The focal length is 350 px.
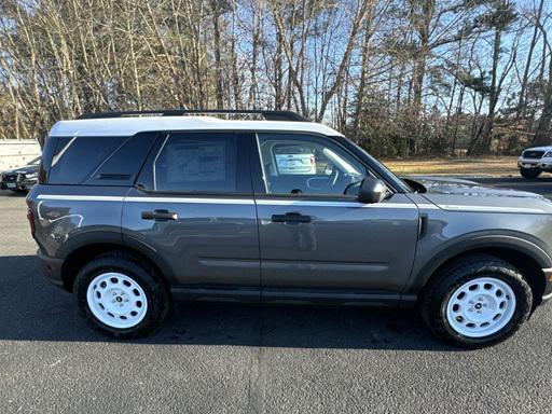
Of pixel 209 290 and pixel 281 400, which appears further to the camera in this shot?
pixel 209 290

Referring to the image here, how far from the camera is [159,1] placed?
18.0 metres

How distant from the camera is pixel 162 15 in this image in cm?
1846

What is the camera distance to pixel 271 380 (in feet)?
8.04

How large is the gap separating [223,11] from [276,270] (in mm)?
20093

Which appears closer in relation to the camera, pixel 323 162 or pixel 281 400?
pixel 281 400

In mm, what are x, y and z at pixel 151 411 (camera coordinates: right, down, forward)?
(-798, 1310, 2171)

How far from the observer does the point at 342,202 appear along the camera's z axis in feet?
8.89

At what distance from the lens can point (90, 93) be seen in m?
20.9

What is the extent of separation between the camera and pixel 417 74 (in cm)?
1979

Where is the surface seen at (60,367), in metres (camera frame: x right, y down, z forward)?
(-1.66, 1.23, 2.62)

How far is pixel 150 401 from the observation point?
226 cm

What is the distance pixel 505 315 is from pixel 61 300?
4273 mm

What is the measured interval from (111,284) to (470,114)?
108ft

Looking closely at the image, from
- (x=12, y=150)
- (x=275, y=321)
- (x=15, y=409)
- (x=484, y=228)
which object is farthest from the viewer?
(x=12, y=150)

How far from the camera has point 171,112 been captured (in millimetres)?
3287

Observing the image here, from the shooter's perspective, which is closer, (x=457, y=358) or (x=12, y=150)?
(x=457, y=358)

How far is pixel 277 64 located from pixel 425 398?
19477mm

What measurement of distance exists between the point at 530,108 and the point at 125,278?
115 feet

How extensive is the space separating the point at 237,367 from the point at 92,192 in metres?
1.84

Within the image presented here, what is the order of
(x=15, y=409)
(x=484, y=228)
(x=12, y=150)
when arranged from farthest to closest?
(x=12, y=150) → (x=484, y=228) → (x=15, y=409)

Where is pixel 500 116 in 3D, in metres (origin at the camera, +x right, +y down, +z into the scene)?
(18.71, -7.45, 29.43)

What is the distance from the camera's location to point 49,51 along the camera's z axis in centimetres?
1997
